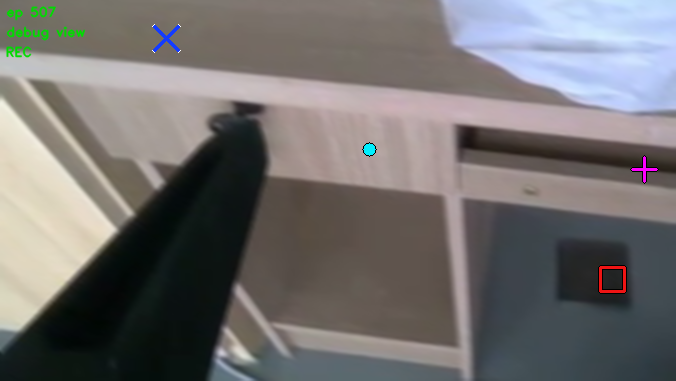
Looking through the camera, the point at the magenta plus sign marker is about 493 mm away.
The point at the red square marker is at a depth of 1076 mm.
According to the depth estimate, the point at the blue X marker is 486 mm from the camera.
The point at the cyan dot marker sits 528 mm from the camera.
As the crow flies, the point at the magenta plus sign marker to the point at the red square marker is 638 mm.
